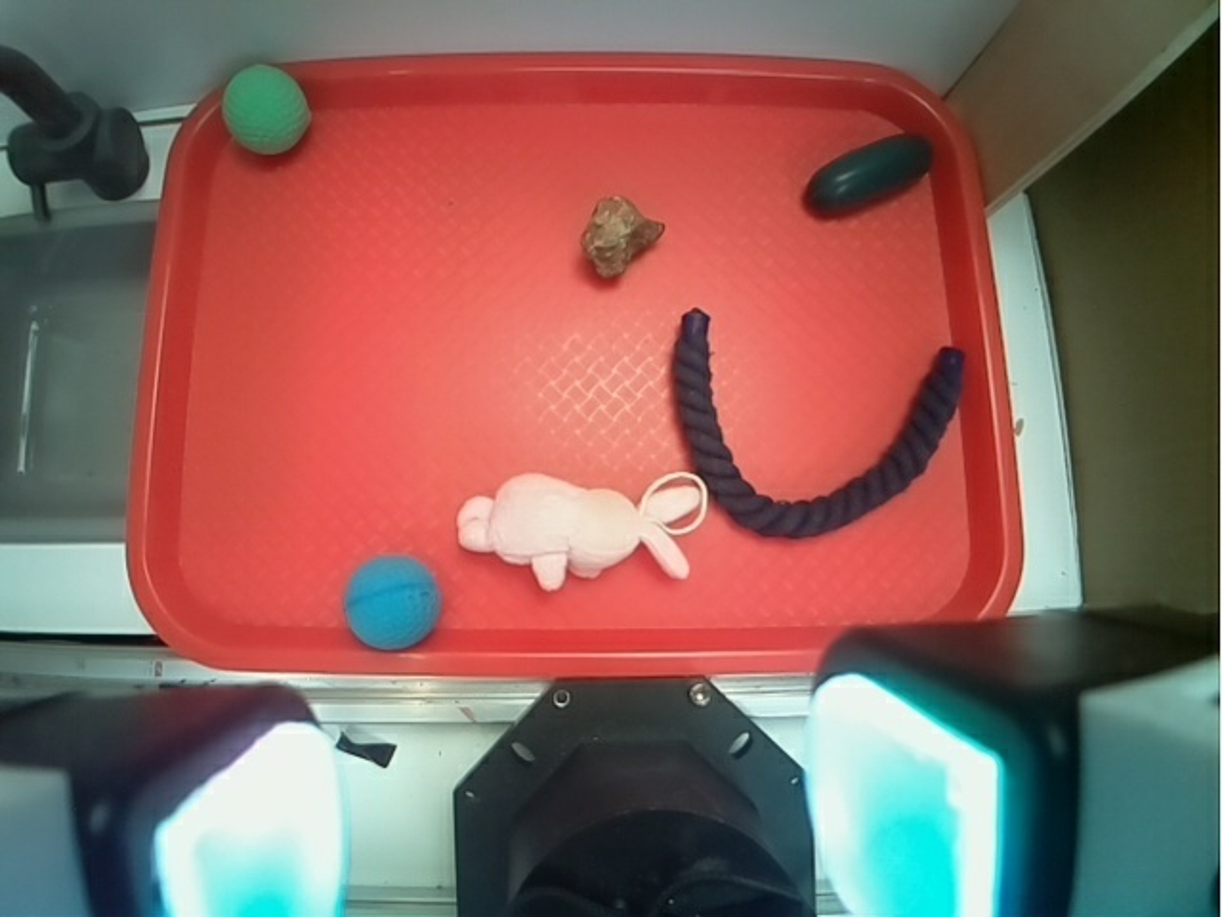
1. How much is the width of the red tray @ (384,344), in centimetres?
40.7 cm
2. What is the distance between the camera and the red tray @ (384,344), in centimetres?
29.8 cm
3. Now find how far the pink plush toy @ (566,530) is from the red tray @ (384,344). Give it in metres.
0.126 m
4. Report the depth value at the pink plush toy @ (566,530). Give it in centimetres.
26.3 cm
